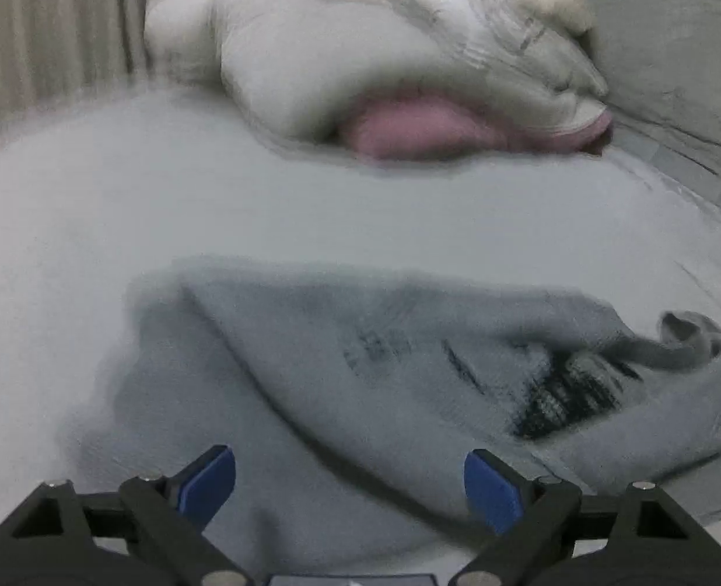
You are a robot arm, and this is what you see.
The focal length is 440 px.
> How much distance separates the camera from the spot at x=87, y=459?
Roughly 8.3 inches from the viewpoint.
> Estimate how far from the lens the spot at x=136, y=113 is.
31.0 inches.
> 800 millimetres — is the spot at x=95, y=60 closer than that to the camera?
no
